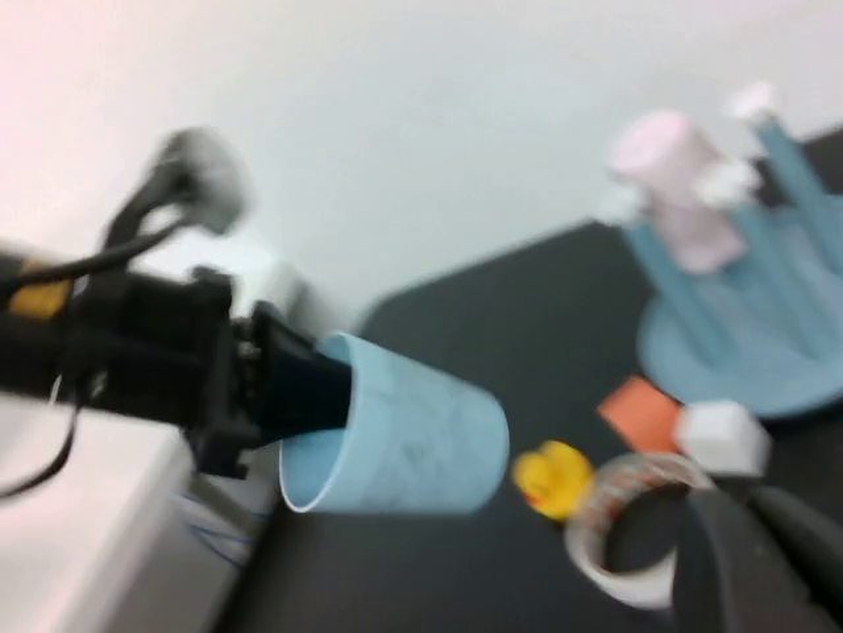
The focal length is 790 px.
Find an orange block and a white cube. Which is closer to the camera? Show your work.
Orange block: pixel (639, 412), depth ≈ 42.2 cm
White cube: pixel (718, 434), depth ≈ 37.6 cm
Compare the depths: 37.6 < 42.2
Answer: white cube
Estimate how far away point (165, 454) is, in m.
0.838
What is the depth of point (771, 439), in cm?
38.7
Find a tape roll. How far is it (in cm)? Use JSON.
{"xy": [627, 475], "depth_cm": 42.0}
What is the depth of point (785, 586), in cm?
8.6
